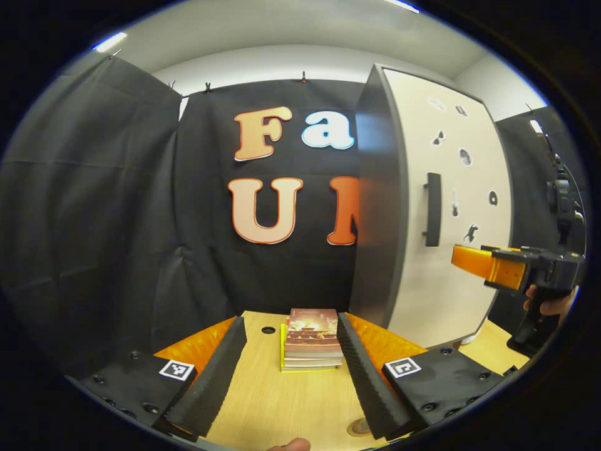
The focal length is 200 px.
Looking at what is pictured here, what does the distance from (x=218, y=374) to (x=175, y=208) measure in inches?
34.77

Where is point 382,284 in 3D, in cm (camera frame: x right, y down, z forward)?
(17.6, 14.3, 39.3)

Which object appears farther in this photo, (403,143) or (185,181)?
(185,181)

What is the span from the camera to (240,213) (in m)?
0.84

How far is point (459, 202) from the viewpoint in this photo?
0.30 metres

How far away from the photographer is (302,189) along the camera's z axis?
2.678 feet

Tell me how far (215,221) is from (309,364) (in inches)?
29.82

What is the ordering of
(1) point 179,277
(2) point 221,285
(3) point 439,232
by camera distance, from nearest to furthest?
(3) point 439,232
(1) point 179,277
(2) point 221,285

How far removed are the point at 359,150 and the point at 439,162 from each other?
1.207ft

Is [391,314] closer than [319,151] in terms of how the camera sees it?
Yes

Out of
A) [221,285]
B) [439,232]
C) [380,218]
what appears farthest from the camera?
[221,285]

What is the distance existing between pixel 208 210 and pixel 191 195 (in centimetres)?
11.2

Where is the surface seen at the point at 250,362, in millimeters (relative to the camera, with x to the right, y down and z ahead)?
(-148, 478, 468)

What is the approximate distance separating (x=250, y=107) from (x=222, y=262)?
0.87m

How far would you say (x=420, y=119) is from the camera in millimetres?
294

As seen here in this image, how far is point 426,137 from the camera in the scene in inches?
11.66

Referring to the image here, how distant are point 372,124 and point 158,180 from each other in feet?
2.72

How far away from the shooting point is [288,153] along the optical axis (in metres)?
0.83

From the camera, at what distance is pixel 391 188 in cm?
37.0

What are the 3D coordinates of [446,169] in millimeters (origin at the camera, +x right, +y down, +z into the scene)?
(278, -122, 295)

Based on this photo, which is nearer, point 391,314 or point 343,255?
point 391,314

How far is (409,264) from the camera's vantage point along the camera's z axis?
325mm

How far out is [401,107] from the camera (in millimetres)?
298
